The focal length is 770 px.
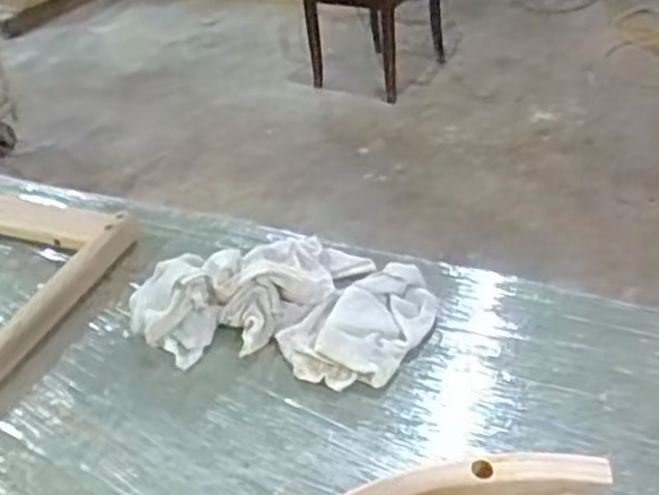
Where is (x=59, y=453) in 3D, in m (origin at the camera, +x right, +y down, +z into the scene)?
(-0.245, 0.187, 0.700)

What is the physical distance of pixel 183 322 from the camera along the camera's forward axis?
802 mm

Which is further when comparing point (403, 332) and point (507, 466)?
point (403, 332)

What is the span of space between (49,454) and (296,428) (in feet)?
0.738

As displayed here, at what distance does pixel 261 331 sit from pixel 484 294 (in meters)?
0.238

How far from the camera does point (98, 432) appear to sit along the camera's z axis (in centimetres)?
71.9

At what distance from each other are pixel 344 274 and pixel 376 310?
8.9 cm

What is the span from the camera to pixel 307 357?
29.65 inches

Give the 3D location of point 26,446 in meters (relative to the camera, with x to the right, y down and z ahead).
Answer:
(-0.278, 0.183, 0.708)

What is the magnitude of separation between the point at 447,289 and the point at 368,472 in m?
0.238

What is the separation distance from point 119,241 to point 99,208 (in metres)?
0.130

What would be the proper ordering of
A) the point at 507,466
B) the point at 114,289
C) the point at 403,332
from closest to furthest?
the point at 507,466
the point at 403,332
the point at 114,289

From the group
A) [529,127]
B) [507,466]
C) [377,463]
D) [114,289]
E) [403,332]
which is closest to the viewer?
[507,466]

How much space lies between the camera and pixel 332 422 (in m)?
0.694

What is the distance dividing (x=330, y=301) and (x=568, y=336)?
246mm

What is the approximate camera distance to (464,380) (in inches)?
28.22

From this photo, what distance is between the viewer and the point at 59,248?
952 mm

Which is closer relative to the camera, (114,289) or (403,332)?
(403,332)

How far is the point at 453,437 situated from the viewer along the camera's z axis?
66.7cm

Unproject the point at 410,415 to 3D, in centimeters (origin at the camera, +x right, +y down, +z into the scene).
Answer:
(7.3, 15.2, 69.3)

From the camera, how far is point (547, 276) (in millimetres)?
2218

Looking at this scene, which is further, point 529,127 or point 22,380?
point 529,127

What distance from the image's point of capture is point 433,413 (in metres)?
0.693
